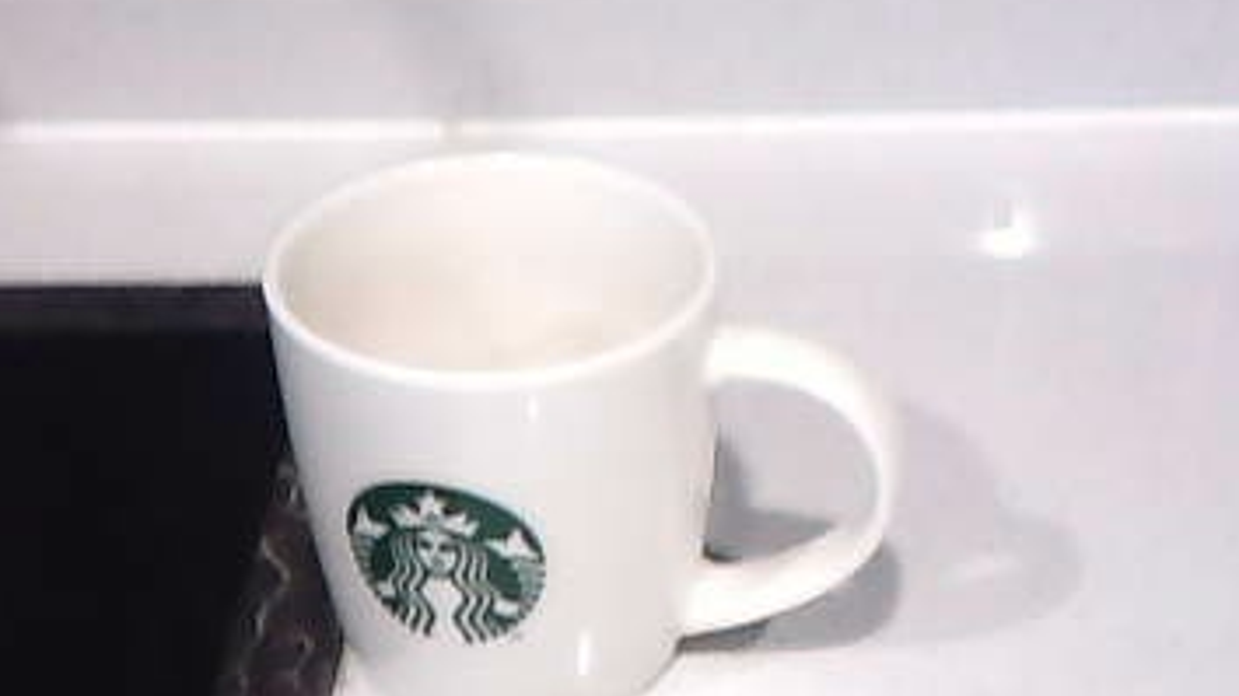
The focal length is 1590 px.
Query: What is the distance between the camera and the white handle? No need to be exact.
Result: 13 inches
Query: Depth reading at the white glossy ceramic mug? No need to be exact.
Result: 12 inches
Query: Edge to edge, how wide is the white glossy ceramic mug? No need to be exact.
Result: 4 inches
